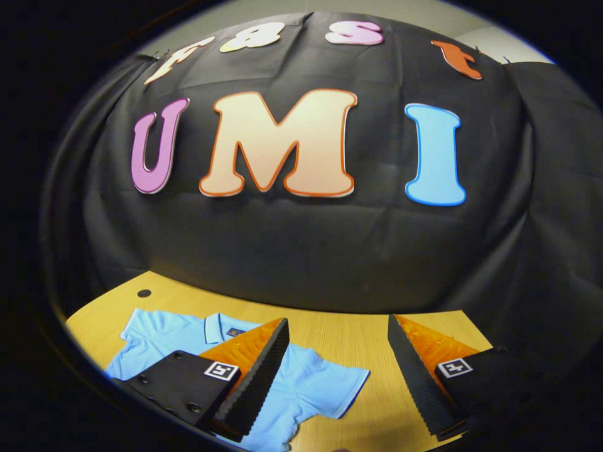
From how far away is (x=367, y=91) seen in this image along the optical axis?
0.369 metres

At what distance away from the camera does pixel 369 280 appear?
453 mm

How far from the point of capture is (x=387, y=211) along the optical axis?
40.6 cm

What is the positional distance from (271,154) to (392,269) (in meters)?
0.415

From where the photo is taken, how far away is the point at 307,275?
1.557ft

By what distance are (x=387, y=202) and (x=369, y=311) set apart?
335 mm

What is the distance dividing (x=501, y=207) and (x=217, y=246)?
31.44 inches

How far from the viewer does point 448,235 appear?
39.2 centimetres

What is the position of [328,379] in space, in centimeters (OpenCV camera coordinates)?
(3.1, 31.9, 26.2)

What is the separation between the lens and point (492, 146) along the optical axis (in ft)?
1.055

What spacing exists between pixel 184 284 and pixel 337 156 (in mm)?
655

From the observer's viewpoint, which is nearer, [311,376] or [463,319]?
[311,376]

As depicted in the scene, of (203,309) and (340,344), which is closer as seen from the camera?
(340,344)

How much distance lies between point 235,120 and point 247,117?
0.102 feet

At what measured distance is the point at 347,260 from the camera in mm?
447

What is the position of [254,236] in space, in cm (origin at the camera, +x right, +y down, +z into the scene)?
(-11.2, 2.7, 46.6)

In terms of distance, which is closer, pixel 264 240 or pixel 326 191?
pixel 326 191

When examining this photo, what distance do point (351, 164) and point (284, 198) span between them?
16.5cm

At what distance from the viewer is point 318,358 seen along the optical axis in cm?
32.0

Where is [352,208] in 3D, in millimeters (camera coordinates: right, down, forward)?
(107, -44, 416)

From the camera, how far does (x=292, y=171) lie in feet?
1.365
